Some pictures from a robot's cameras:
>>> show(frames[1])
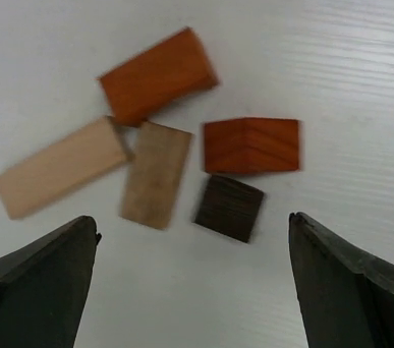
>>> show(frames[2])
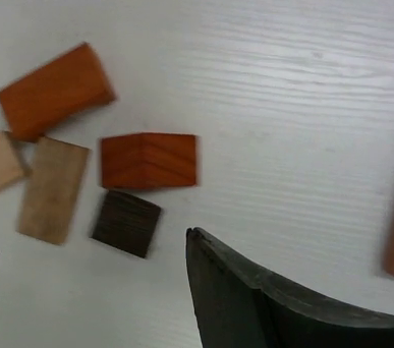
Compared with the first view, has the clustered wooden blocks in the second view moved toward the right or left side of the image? left
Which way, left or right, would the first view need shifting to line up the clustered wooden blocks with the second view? left
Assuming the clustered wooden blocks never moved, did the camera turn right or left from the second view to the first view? left
